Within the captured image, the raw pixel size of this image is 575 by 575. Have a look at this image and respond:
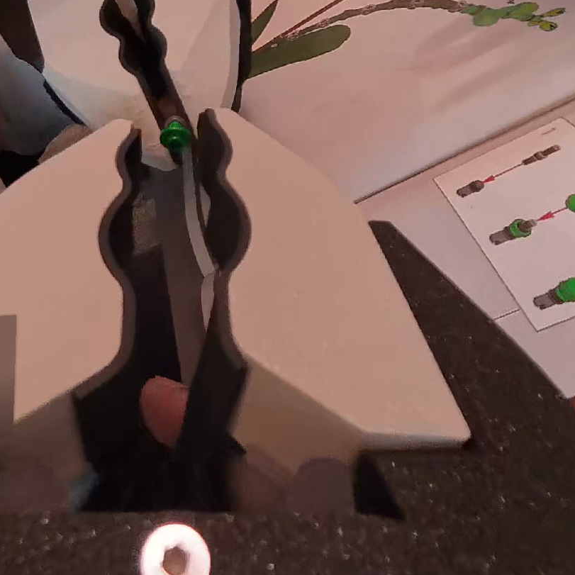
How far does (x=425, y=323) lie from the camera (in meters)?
0.084

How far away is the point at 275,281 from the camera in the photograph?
3.36 inches

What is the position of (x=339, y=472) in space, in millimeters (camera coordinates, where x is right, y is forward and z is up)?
(5, 66, -18)

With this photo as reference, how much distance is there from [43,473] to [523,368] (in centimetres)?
5.8

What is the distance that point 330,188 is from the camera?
0.104 m

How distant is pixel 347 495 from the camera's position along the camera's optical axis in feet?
0.214

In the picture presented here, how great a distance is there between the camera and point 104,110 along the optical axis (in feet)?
0.481

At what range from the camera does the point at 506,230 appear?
18.3 centimetres

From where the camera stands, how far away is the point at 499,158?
0.642ft

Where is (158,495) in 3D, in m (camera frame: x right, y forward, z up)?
(-0.040, 0.182, -0.059)

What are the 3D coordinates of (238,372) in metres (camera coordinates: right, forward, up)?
(-0.007, 0.074, -0.010)

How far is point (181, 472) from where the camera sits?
0.602ft

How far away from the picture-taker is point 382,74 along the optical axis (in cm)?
24.1
